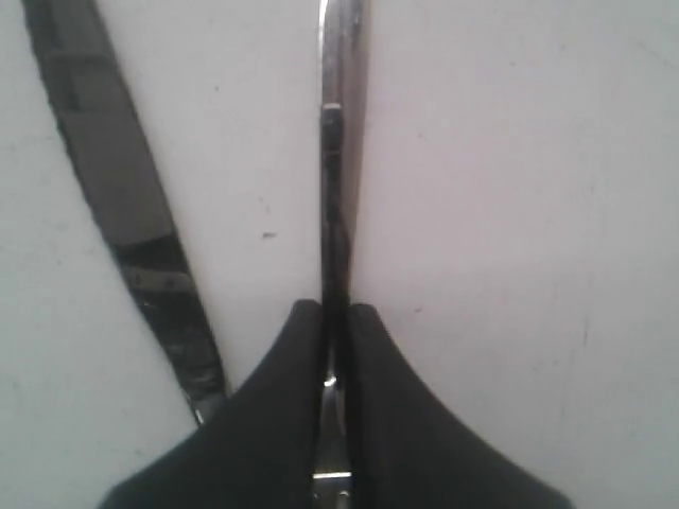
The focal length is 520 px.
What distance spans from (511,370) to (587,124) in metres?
0.061

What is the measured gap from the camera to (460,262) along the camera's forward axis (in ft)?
0.406

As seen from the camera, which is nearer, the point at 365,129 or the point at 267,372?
the point at 267,372

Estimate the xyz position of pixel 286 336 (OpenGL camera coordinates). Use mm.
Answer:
(-10, -20, -102)

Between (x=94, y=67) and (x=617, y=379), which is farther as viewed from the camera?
(x=617, y=379)

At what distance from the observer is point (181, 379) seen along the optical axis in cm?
12.3

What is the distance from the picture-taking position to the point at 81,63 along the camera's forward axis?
10.7 centimetres

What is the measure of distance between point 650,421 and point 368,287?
0.275 ft

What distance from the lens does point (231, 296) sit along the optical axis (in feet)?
0.396

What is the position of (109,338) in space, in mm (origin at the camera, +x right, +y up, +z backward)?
(-52, -25, -121)

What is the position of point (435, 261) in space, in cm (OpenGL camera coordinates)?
(2.3, -0.7, -12.3)

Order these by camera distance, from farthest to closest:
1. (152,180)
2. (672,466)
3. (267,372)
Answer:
(672,466)
(152,180)
(267,372)

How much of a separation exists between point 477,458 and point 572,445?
85 mm

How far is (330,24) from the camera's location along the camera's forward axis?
4.31 inches

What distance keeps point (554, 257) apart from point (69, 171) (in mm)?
111

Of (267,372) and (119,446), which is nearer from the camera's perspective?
(267,372)

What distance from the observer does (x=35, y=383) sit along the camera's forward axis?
0.399ft

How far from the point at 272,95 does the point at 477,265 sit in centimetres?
6.1

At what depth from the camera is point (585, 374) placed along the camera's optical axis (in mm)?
133

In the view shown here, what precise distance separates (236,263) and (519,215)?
0.067 metres

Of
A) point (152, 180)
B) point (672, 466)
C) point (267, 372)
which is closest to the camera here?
point (267, 372)

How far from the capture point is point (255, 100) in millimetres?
112

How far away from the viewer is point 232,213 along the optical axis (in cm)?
11.7
